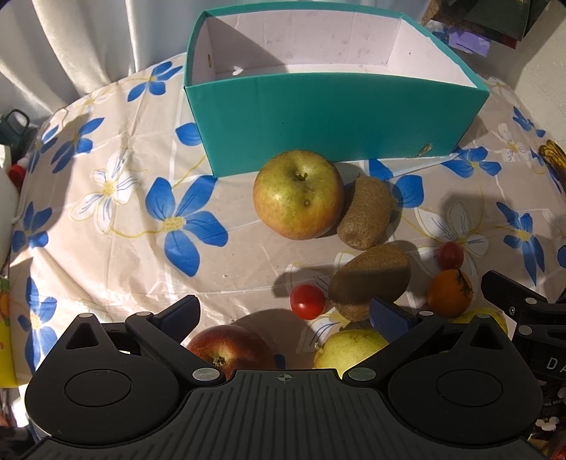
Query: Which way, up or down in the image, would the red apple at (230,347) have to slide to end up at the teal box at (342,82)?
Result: up
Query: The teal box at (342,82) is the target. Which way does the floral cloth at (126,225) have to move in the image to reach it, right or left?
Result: right
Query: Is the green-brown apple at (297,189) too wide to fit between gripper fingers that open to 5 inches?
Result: no
